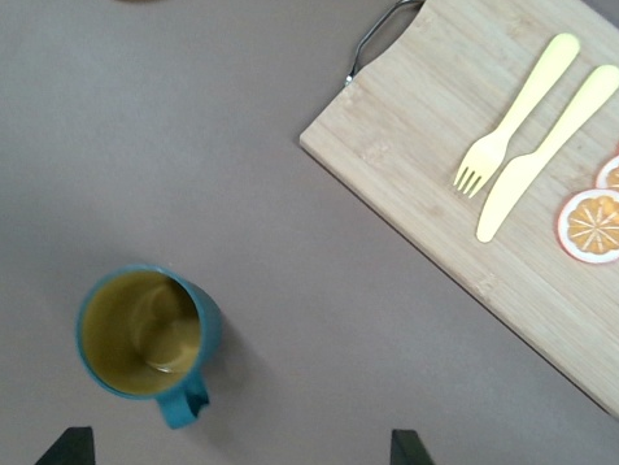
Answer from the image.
Query: Find the depth of the spot at column 552, row 213. Round it.
Result: ~41 cm
Query: How far back from the lens is the spot at column 526, row 368? Round it.
Result: ~40 cm
Query: The spot at column 466, row 260: less than 20 cm from camera?
Result: no
Query: How far is it from the spot at column 422, row 292 over to the spot at column 243, row 31? Round it.
Result: ~27 cm
Query: camera to the spot at column 535, row 212 distance pls
Round it.
Result: ~41 cm
Query: how far away is the spot at column 243, row 31 from the camera in this shot
Round it.
Result: ~44 cm
Query: Find the real distance, not the image one, between the spot at column 466, row 260 and the spot at column 617, row 386. Round it.
Result: ~15 cm
